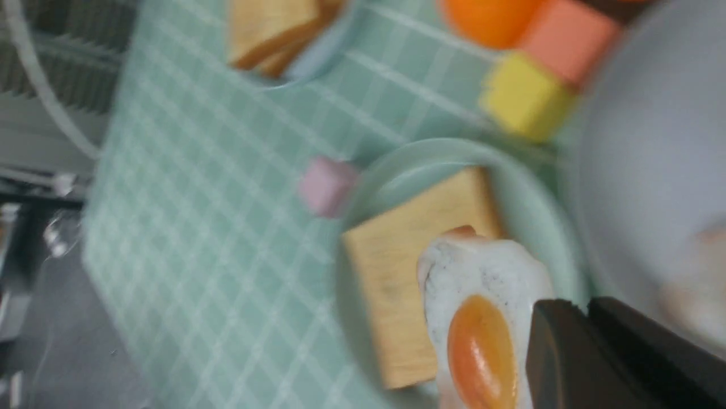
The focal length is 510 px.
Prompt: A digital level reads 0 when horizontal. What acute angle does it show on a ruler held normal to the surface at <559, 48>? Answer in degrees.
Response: about 84 degrees

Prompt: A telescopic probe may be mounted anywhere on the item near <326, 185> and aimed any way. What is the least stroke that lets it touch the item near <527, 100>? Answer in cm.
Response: about 12.4 cm

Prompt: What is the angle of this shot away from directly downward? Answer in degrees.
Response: about 43 degrees

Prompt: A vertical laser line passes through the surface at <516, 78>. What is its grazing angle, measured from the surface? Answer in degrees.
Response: about 89 degrees

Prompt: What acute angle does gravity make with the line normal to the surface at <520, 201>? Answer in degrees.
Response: about 19 degrees

